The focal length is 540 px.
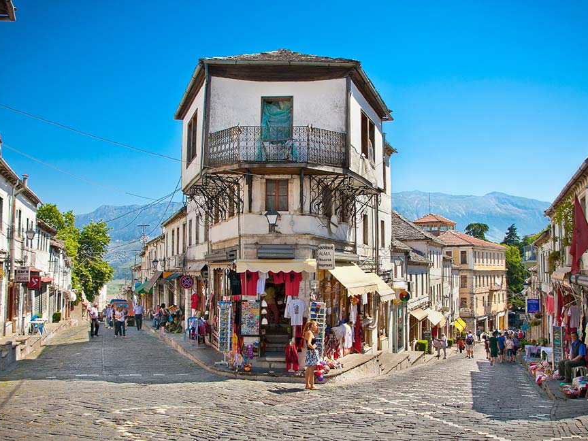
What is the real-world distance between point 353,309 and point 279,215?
19.8 ft

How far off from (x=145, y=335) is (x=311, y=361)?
1793 cm

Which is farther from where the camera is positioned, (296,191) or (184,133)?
(184,133)

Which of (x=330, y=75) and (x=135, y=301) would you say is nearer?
(x=330, y=75)

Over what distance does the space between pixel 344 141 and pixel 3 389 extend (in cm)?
1182

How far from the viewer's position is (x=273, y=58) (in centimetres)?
1785

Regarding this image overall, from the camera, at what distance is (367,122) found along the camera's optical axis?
68.7 ft

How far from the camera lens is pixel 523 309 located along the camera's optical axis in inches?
3129

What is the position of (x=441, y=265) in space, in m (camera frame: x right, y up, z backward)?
(13.71, -4.21, -49.90)

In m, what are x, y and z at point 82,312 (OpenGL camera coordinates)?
(-23.46, -10.20, -59.07)

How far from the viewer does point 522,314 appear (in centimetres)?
6017

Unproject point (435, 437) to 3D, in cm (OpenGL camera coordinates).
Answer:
(232, -355, -877)

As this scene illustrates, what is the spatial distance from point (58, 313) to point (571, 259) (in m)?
33.5

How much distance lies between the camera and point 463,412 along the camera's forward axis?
11007 millimetres

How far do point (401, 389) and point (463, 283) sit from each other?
187 ft

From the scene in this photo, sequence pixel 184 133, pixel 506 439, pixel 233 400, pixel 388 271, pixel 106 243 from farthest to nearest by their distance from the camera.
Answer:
pixel 106 243
pixel 388 271
pixel 184 133
pixel 233 400
pixel 506 439

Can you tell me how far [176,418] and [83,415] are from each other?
66.9 inches

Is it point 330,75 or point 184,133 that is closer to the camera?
point 330,75

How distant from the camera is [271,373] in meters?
15.6

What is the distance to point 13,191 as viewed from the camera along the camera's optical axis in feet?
83.6

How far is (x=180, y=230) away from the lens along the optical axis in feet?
121

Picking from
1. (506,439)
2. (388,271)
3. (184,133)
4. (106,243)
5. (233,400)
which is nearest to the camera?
(506,439)

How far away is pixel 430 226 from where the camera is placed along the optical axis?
6567cm
